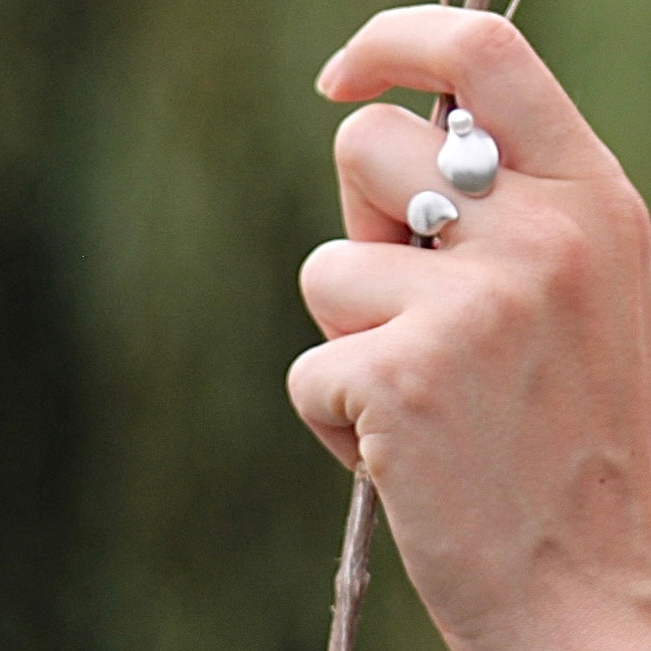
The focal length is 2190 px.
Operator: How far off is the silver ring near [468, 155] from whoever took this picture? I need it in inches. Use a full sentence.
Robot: By my estimate, the silver ring near [468, 155] is 17.9 inches from the camera.
